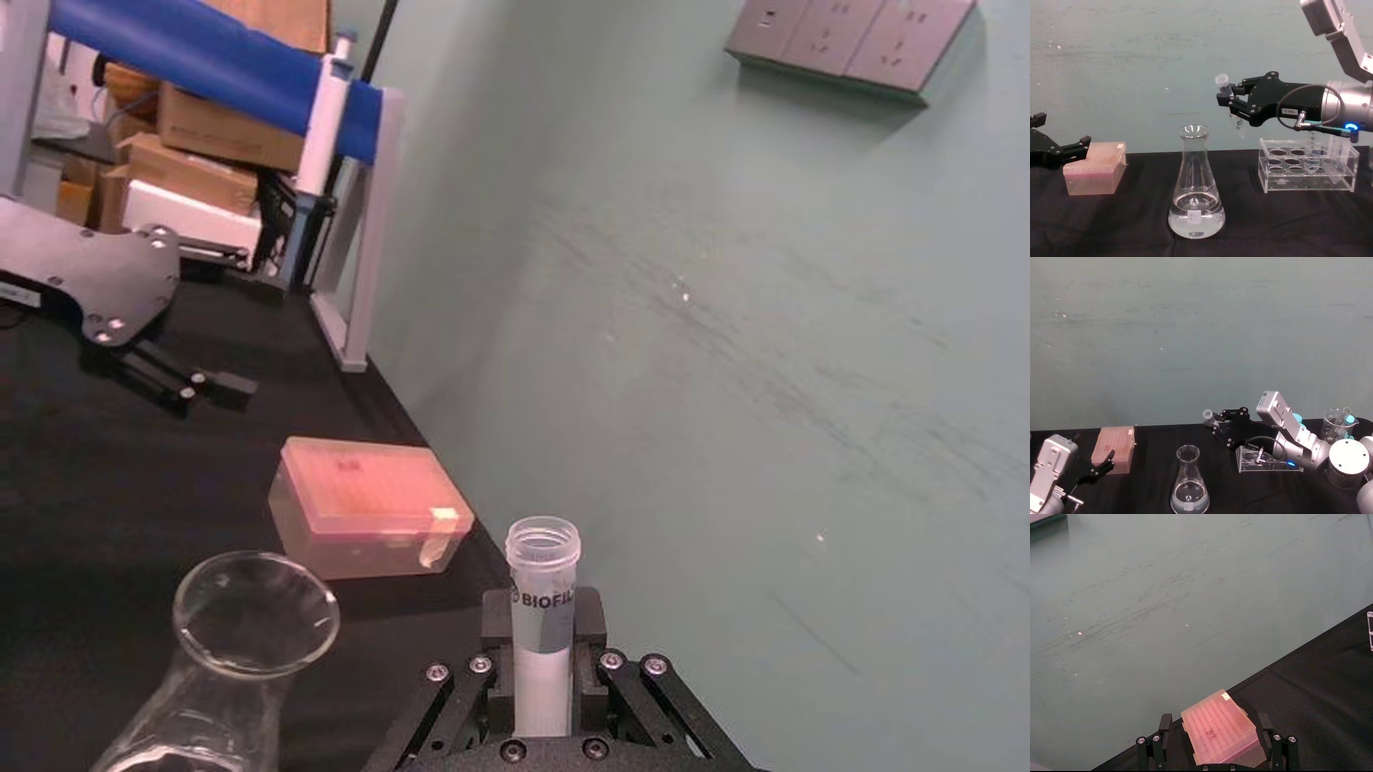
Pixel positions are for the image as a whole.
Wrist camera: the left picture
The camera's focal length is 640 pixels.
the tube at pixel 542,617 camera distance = 5.6 inches.
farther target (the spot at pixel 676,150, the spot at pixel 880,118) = The spot at pixel 676,150.
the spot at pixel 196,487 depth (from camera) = 16.7 inches.
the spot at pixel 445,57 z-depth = 51.5 inches.
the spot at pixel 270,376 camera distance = 23.2 inches.
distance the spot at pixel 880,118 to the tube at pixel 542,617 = 28.6 inches.
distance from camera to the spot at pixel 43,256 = 11.5 inches.
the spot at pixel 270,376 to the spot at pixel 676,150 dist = 23.8 inches.
